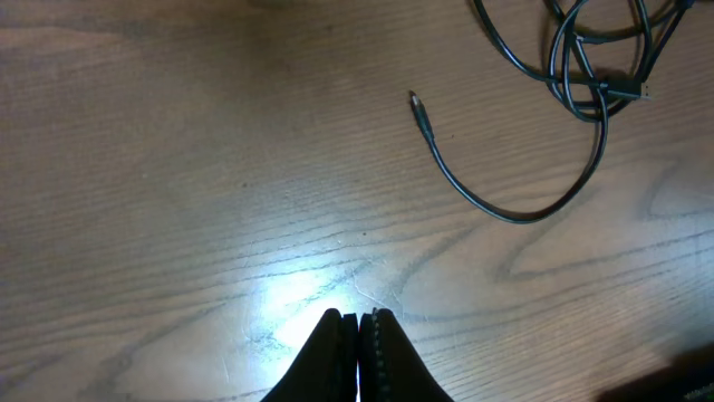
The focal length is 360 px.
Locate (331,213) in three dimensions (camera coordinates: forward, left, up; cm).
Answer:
(26.0, 2.0, -0.9)

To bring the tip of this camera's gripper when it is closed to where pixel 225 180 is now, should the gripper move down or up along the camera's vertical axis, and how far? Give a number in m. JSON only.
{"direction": "up", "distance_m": 0.048}

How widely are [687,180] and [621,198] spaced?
69 mm

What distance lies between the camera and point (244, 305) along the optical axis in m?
0.257

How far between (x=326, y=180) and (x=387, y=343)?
190 mm

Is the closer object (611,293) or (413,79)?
(413,79)

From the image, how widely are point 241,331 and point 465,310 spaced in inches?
6.84

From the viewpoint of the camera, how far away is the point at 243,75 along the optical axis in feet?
0.773

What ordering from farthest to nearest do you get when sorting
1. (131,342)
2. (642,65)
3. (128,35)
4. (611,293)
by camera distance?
(611,293), (642,65), (131,342), (128,35)

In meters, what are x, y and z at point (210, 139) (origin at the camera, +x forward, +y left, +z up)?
(0.237, 0.098, 0.041)

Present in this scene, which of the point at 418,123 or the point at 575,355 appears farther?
the point at 575,355

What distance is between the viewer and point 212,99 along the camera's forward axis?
234 mm

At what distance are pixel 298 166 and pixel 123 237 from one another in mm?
123

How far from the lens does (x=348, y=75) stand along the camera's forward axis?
248 millimetres

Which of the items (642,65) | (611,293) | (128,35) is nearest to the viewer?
(128,35)

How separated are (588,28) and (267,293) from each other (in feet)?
1.034

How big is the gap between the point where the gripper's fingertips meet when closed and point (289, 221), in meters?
0.168

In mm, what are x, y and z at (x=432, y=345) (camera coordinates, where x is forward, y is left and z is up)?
(291, -58, -116)

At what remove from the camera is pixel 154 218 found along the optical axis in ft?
0.779

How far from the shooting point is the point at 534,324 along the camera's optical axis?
307 mm

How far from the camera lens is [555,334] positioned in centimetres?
31.3

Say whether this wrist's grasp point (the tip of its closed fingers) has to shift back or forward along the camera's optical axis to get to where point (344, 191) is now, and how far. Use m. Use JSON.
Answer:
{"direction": "forward", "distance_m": 0.164}

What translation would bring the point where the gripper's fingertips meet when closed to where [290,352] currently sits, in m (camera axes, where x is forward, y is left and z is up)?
(0.174, 0.050, -0.078)

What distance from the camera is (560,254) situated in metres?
0.302

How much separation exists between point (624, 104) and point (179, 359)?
15.47 inches

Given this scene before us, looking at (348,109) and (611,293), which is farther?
(611,293)

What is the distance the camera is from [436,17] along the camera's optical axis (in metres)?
0.254
